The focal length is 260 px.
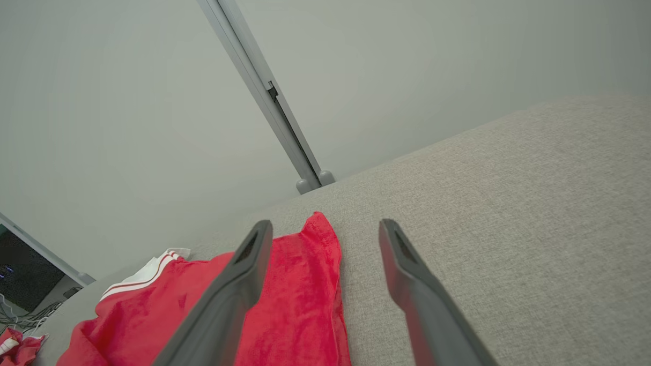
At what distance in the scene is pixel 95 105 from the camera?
2.167ft

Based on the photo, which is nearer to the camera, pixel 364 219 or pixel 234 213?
pixel 364 219

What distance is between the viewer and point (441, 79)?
631 millimetres

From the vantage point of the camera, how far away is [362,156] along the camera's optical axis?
2.369ft

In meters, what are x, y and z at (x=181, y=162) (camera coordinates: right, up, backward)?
(-0.403, 0.057, -0.732)

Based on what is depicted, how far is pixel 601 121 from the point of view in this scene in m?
0.279

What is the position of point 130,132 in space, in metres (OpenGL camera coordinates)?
(-0.519, 0.135, -0.692)

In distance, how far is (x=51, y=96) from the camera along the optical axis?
0.648 meters

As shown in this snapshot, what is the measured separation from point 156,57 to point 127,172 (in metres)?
0.341

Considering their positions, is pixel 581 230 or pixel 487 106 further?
pixel 487 106

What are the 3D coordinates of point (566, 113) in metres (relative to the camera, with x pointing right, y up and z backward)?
(0.288, 0.083, -0.317)

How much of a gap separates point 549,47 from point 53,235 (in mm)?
1544

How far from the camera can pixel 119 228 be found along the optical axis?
83.7 centimetres

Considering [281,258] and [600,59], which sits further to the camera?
[600,59]

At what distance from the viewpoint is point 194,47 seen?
0.607m

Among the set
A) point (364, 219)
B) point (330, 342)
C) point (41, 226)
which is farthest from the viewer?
point (41, 226)

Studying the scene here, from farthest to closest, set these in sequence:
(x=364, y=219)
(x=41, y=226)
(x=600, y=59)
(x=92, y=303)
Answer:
(x=41, y=226) → (x=600, y=59) → (x=92, y=303) → (x=364, y=219)

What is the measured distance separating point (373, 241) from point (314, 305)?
3.40 inches

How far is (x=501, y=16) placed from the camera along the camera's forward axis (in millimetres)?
572

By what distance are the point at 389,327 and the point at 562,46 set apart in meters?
0.754

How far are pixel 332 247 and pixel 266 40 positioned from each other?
1.729 feet

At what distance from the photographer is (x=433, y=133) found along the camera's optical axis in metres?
0.690

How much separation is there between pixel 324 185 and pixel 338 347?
589 millimetres
